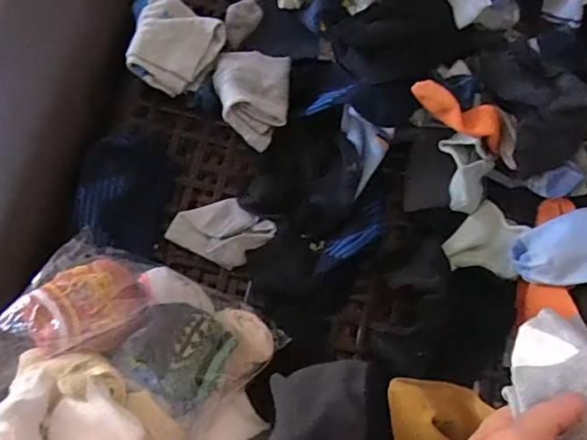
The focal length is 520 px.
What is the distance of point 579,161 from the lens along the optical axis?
1.498ft

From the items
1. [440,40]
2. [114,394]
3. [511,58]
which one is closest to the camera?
[114,394]

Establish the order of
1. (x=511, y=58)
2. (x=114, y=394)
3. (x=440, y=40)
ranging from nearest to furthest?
(x=114, y=394)
(x=511, y=58)
(x=440, y=40)

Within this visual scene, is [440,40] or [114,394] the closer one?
[114,394]

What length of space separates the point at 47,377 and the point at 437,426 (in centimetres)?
32.0

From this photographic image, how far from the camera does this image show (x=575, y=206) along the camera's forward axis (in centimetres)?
47.5

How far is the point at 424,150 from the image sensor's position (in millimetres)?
535

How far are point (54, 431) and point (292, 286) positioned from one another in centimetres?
23.8

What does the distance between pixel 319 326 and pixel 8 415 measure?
273 mm

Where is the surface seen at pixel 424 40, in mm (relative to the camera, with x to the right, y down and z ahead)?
(131, -180, 512)

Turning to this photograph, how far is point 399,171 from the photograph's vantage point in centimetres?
55.4

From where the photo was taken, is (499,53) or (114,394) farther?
(499,53)

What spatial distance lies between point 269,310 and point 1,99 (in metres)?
0.349

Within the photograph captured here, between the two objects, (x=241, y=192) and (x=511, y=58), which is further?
(x=241, y=192)

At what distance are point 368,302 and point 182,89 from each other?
0.967 ft

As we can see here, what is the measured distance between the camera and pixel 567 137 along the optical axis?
1.443ft

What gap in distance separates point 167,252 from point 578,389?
0.397 m

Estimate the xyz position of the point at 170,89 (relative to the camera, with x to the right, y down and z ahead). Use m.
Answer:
(-0.129, -0.137, 0.547)

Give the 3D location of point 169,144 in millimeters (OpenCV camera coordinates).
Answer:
(-137, -84, 575)

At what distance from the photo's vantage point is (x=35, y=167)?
0.548 m

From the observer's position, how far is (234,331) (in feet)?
1.525

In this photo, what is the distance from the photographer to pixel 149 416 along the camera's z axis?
41.5 centimetres

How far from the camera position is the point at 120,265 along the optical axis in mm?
476
